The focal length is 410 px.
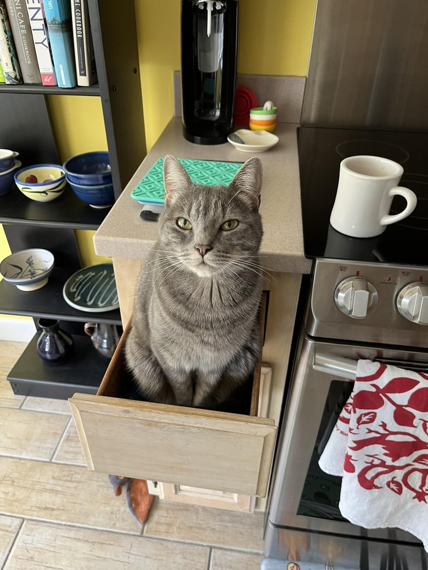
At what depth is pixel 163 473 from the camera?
0.84m

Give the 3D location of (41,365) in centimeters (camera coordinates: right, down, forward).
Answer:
(-74, 35, 177)

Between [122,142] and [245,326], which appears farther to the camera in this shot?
[122,142]

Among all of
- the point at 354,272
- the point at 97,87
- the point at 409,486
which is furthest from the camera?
the point at 97,87

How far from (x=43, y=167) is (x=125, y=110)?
17.2 inches

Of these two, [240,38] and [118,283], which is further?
[240,38]

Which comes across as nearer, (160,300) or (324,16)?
(160,300)

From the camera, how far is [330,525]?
1182mm

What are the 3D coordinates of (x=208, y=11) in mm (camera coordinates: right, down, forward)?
(-13, -705, 1057)

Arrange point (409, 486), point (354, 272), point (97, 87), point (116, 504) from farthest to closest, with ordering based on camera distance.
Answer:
point (116, 504), point (97, 87), point (409, 486), point (354, 272)

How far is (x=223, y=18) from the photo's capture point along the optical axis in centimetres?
109

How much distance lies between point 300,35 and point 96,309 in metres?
1.12

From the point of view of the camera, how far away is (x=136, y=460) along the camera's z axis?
2.69 feet

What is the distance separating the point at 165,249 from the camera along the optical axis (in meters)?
0.78

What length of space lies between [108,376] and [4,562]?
3.10ft

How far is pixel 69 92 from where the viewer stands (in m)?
1.09

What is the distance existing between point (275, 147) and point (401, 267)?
2.09ft

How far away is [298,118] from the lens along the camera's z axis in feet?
4.53

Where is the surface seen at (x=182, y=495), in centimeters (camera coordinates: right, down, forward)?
(-11, 72, 140)

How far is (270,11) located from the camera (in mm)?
1215

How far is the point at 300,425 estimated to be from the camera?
95cm

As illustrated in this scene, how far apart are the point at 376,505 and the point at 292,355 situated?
374 mm

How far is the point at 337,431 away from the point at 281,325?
255 mm
